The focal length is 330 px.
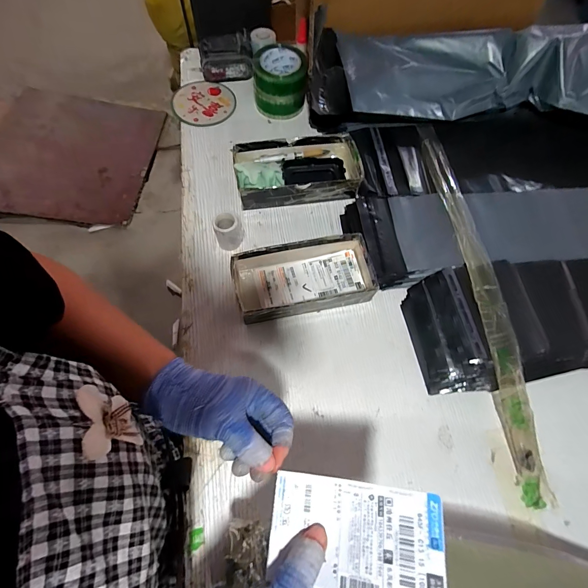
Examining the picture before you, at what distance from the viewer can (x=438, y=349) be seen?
0.50 m

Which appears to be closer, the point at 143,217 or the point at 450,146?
the point at 450,146

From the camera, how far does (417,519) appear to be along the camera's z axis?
0.25 meters

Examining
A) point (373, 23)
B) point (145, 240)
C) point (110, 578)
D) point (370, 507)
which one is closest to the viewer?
point (110, 578)

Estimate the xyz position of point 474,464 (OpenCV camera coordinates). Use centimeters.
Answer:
(25.2, 23.8, 46.3)

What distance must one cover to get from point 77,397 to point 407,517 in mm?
254

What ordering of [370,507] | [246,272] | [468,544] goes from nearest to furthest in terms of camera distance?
[370,507], [468,544], [246,272]

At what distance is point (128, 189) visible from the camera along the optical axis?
155.6cm

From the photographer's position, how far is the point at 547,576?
13.62 inches

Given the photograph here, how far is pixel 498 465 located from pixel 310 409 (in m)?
0.27

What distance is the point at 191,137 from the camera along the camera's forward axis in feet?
2.22

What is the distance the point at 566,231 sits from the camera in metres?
0.60

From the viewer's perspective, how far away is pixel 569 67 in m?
0.64

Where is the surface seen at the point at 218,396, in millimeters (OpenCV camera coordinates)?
(-66, 90, 290)

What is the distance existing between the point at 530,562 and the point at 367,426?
0.21 m

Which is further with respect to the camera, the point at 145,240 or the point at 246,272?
the point at 145,240

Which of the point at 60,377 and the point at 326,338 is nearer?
the point at 60,377

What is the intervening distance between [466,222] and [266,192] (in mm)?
355

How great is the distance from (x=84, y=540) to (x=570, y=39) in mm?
1041

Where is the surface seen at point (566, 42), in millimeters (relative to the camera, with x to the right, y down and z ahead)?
(542, -500, 657)

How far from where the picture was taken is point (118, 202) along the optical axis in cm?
152.1

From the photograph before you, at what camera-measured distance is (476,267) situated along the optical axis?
548 mm

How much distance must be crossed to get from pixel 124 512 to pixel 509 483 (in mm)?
486
